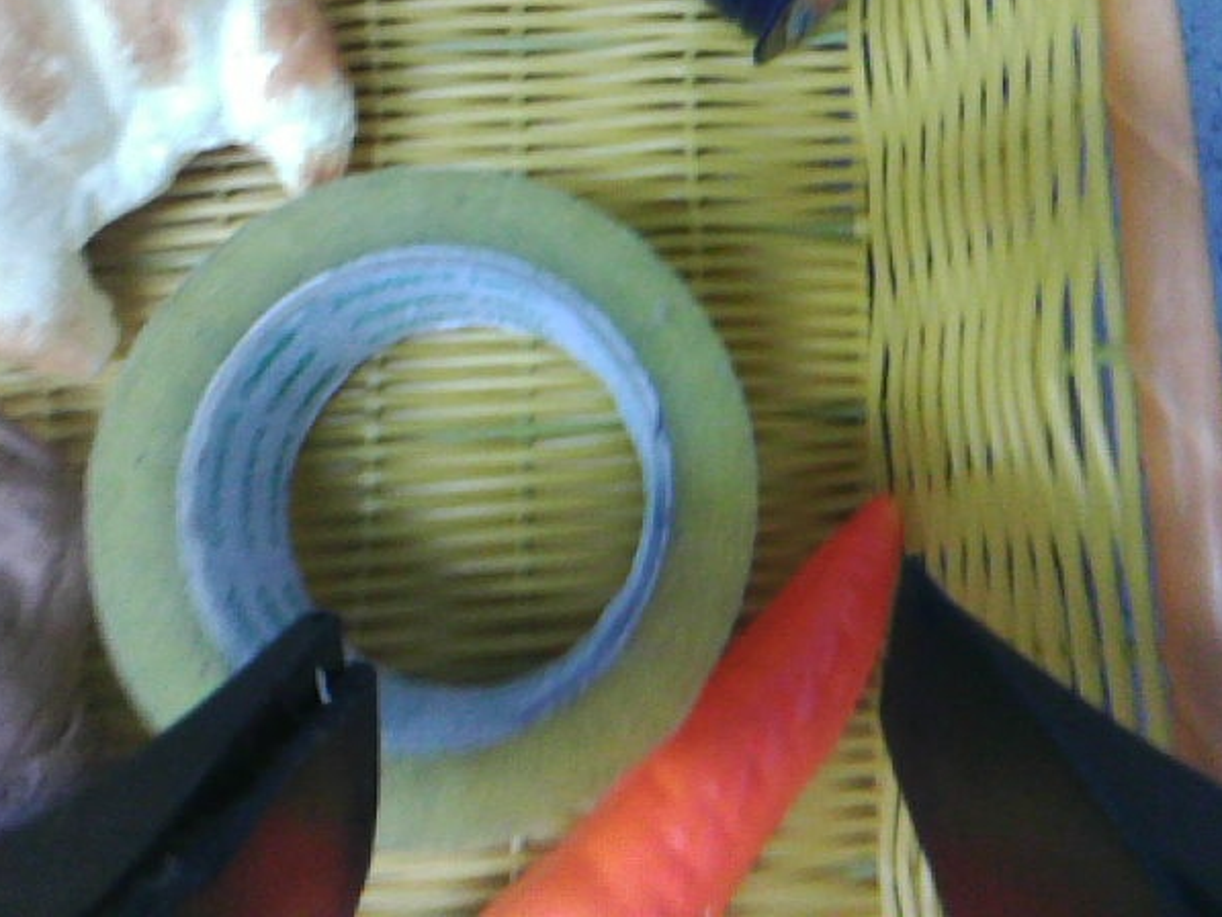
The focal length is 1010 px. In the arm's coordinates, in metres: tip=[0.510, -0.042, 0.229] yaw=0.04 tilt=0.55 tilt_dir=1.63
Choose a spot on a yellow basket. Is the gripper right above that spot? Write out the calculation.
Yellow basket: at (881, 201)
Spot straight below the gripper: (631, 655)
Error right in the image ≈ 0.056 m
Error up in the image ≈ 0.093 m
Image right, in the arm's axes = (cos(yaw), sin(yaw)) = (cos(0.04), sin(0.04)) = (0.999, 0.040)
Image up, in the arm's axes = (-sin(yaw), cos(yaw)) = (-0.040, 0.999)
Move = error right · image right + error up · image up = 0.056 · (0.999, 0.040) + 0.093 · (-0.040, 0.999) = (0.052, 0.095) m
Goal = tip + move = (0.510, -0.042) + (0.052, 0.095) = (0.562, 0.053) m
Length of the move = √(0.052² + 0.095²) = 0.108 m
Lined up (within 0.02 m)? 0.108 ≥ 0.02, so no
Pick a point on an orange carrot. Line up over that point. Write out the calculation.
Orange carrot: at (666, 846)
Spot straight below the gripper: (631, 655)
Error right in the image ≈ 0.006 m
Error up in the image ≈ -0.033 m
Image right, in the arm's axes = (cos(yaw), sin(yaw)) = (cos(0.04), sin(0.04)) = (0.999, 0.040)
Image up, in the arm's axes = (-sin(yaw), cos(yaw)) = (-0.040, 0.999)
Move = error right · image right + error up · image up = 0.006 · (0.999, 0.040) + (-0.033) · (-0.040, 0.999) = (0.007, -0.033) m
Goal = tip + move = (0.510, -0.042) + (0.007, -0.033) = (0.517, -0.075) m
Length of the move = √(0.007² + (-0.033)²) = 0.034 m
Lined up already (within 0.02 m)? 0.034 ≥ 0.02, so no
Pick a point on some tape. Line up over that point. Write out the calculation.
Tape: at (385, 256)
Spot straight below the gripper: (631, 655)
Error right in the image ≈ -0.041 m
Error up in the image ≈ 0.069 m
Image right, in the arm's axes = (cos(yaw), sin(yaw)) = (cos(0.04), sin(0.04)) = (0.999, 0.040)
Image up, in the arm's axes = (-sin(yaw), cos(yaw)) = (-0.040, 0.999)
Move = error right · image right + error up · image up = -0.041 · (0.999, 0.040) + 0.069 · (-0.040, 0.999) = (-0.044, 0.067) m
Goal = tip + move = (0.510, -0.042) + (-0.044, 0.067) = (0.466, 0.025) m
Length of the move = √((-0.044)² + 0.067²) = 0.080 m
Lined up already (within 0.02 m)? 0.080 ≥ 0.02, so no
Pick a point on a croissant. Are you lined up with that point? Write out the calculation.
Croissant: at (121, 56)
Spot straight below the gripper: (631, 655)
Error right in the image ≈ -0.094 m
Error up in the image ≈ 0.112 m
Image right, in the arm's axes = (cos(yaw), sin(yaw)) = (cos(0.04), sin(0.04)) = (0.999, 0.040)
Image up, in the arm's axes = (-sin(yaw), cos(yaw)) = (-0.040, 0.999)
Move = error right · image right + error up · image up = -0.094 · (0.999, 0.040) + 0.112 · (-0.040, 0.999) = (-0.098, 0.108) m
Goal = tip + move = (0.510, -0.042) + (-0.098, 0.108) = (0.412, 0.066) m
Length of the move = √((-0.098)² + 0.108²) = 0.146 m
Lined up (within 0.02 m)? 0.146 ≥ 0.02, so no
